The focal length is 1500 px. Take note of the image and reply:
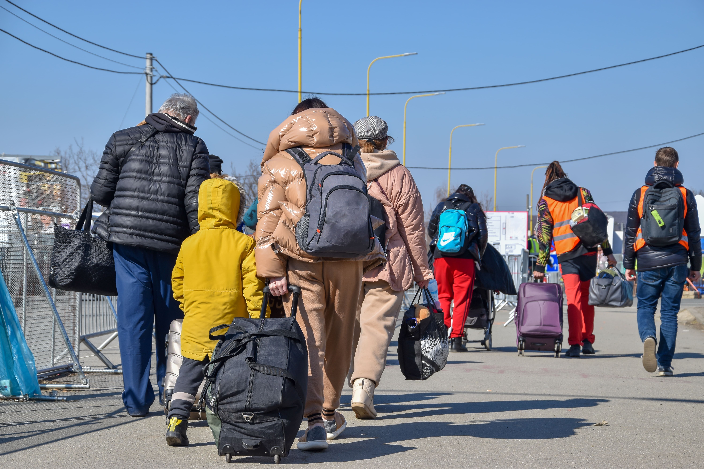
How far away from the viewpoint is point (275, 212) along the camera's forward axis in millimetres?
8430

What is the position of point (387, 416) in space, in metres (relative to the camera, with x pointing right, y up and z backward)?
(0.26, -1.33, -10.90)

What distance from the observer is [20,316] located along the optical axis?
1315 cm

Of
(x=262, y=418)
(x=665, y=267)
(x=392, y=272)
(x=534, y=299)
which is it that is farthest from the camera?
(x=534, y=299)

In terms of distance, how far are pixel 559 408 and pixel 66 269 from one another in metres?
3.90

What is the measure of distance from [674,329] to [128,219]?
6.76m

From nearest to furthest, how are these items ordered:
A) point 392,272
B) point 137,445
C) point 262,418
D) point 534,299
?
1. point 262,418
2. point 137,445
3. point 392,272
4. point 534,299

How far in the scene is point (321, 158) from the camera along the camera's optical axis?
27.6 feet

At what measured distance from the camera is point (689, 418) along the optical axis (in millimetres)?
10805

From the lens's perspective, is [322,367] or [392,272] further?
[392,272]

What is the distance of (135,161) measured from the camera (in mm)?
10414

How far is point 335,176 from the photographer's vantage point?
8.12 meters

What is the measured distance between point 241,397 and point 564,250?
11.0 m

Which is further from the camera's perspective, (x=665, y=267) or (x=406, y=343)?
(x=665, y=267)

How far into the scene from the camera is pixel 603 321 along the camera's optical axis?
33719mm

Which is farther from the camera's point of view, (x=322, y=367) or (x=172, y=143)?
(x=172, y=143)

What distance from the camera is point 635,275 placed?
56.4 feet

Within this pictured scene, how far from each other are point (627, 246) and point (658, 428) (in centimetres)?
584

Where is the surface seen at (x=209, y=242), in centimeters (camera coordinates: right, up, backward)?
(-84, -5, -880)

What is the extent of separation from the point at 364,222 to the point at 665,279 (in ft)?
25.7

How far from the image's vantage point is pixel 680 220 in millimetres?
15016

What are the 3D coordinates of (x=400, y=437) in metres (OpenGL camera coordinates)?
(0.31, -1.28, -9.43)

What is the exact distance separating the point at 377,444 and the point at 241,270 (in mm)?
1343
